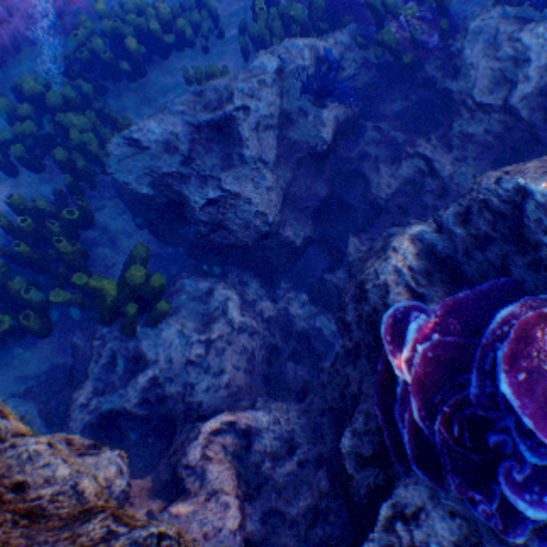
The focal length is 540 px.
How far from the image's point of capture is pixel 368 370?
3701 millimetres

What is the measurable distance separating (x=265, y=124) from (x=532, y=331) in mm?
2798

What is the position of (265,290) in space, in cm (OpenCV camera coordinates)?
(-8, 14, 524)

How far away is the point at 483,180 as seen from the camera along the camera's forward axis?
3.70 metres

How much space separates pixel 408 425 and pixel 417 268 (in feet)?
3.80

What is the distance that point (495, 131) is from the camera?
15.3 feet

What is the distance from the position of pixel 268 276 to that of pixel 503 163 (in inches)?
97.7

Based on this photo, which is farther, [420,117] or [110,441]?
[420,117]

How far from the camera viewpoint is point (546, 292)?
11.3 ft

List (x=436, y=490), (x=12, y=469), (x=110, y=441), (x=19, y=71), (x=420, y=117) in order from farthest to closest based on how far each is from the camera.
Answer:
(x=19, y=71)
(x=420, y=117)
(x=110, y=441)
(x=436, y=490)
(x=12, y=469)

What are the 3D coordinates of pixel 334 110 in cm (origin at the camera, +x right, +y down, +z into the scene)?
(58, -155, 499)

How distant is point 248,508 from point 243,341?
1.43 metres

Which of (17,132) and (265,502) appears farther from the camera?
(17,132)

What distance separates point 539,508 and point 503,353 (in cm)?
73

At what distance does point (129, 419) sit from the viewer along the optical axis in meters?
4.53

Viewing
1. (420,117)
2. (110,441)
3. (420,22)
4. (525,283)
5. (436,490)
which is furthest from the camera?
(420,117)

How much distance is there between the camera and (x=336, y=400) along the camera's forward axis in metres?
3.92

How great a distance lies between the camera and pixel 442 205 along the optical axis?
4.80 meters

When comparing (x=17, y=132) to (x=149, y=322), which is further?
(x=17, y=132)

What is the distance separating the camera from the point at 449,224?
3.83 metres

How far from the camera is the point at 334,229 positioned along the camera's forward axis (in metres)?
5.64

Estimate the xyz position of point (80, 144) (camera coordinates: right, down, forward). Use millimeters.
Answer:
(-2045, -1383, 5620)

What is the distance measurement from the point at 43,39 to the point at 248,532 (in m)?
6.08
